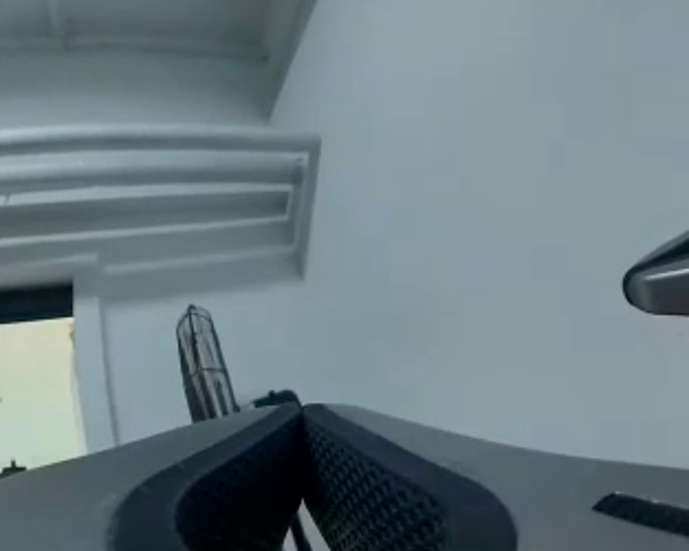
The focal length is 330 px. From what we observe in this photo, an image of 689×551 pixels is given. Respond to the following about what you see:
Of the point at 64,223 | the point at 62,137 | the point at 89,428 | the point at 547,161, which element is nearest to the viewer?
the point at 547,161

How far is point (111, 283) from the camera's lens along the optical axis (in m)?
1.179

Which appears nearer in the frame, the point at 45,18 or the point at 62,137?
the point at 62,137

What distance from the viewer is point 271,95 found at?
1.789m

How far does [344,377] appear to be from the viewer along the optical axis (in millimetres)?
1394

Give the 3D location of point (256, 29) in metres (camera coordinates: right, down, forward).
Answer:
(-0.537, -1.618, 1.801)

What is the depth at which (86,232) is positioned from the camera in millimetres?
1165

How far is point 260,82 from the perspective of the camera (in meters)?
1.791

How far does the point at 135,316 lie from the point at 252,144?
0.840 meters

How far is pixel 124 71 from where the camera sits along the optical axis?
4.524 ft

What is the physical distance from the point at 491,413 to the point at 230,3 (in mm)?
2372

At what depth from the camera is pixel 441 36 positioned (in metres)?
0.735

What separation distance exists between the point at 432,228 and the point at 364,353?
1.871 feet

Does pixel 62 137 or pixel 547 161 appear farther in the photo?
pixel 62 137

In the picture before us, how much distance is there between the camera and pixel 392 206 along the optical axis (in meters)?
1.013

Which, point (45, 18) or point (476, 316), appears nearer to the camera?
point (476, 316)

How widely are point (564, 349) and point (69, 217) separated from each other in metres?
1.735

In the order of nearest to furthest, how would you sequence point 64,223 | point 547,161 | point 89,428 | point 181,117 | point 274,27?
point 547,161 → point 89,428 → point 64,223 → point 181,117 → point 274,27

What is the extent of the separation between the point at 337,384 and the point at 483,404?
75.8cm

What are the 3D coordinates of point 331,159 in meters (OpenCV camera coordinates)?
(-0.045, -0.457, 1.269)

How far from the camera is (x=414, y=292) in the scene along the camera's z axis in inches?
38.77

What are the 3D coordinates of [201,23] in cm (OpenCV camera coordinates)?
(-85.1, -157.7, 161.2)

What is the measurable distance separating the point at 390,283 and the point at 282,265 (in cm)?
67.4
